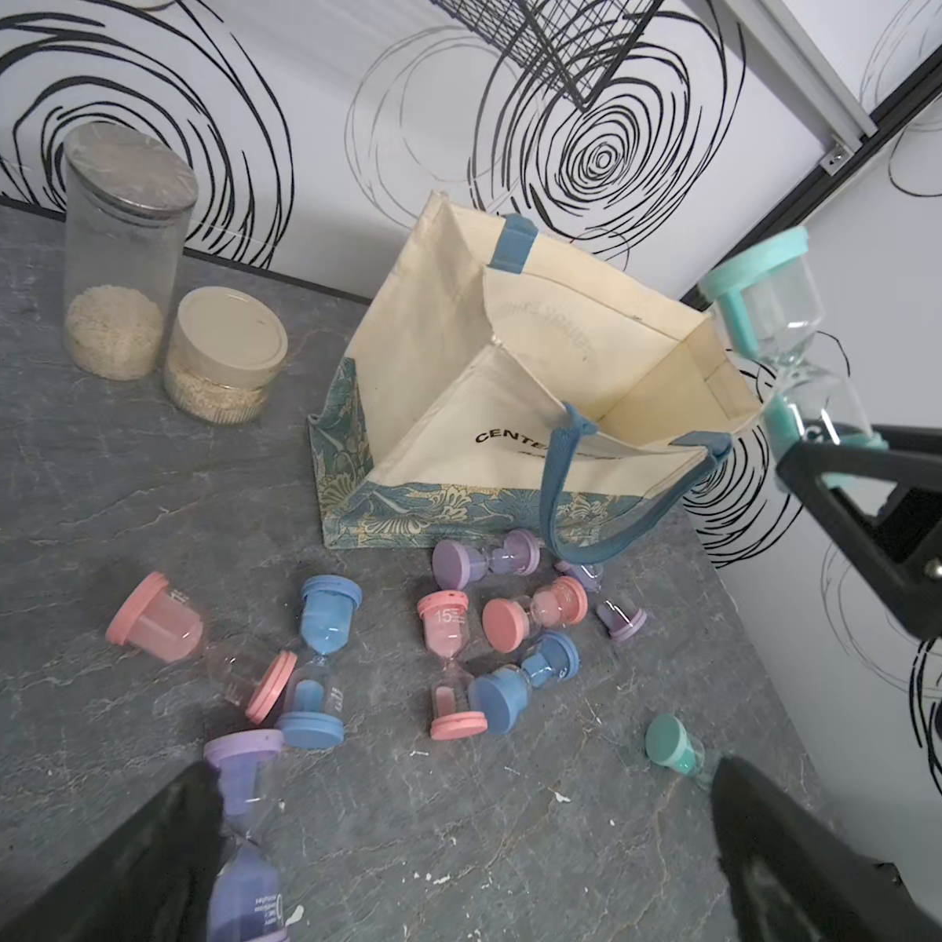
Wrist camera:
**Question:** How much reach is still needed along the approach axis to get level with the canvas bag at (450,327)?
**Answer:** around 10.8 inches

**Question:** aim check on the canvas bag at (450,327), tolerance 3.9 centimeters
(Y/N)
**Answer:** Y

